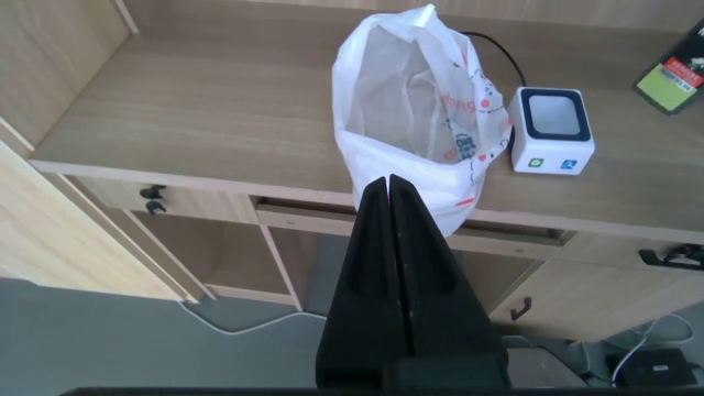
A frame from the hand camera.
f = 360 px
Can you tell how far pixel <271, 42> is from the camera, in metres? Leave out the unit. 0.683
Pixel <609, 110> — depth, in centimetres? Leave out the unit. 58.4
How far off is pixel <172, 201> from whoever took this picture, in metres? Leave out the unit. 0.576
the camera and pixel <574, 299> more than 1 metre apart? No
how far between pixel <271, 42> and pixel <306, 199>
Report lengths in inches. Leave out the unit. 14.3
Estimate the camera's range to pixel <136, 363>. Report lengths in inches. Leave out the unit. 39.4
